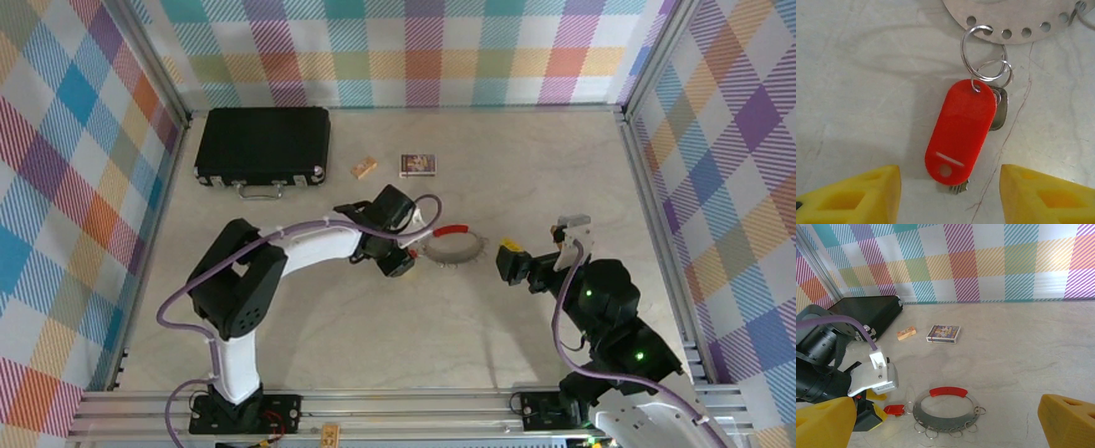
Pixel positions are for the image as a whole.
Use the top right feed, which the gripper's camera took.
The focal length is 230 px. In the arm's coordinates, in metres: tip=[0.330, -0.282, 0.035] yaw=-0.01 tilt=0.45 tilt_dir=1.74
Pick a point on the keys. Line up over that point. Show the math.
Keys: at (958, 131)
Going straight down, the gripper lands at: (951, 171)
Offset right in the image ≈ 0.004 m
Offset up in the image ≈ 0.018 m
Image right, in the arm's axes = (cos(yaw), sin(yaw)) = (cos(-0.01), sin(-0.01)) = (1.000, -0.010)
Image up, in the arm's axes = (-sin(yaw), cos(yaw)) = (0.010, 1.000)
Move = offset right × image right + offset up × image up = 0.004 × (1.000, -0.010) + 0.018 × (0.010, 1.000) = (0.004, 0.018) m
Goal = tip + move = (0.330, -0.282) + (0.004, 0.018) = (0.334, -0.264) m
Distance to move = √(0.004² + 0.018²) = 0.018 m
Lined up before the move (within 0.02 m)? 0.018 < 0.02, so yes
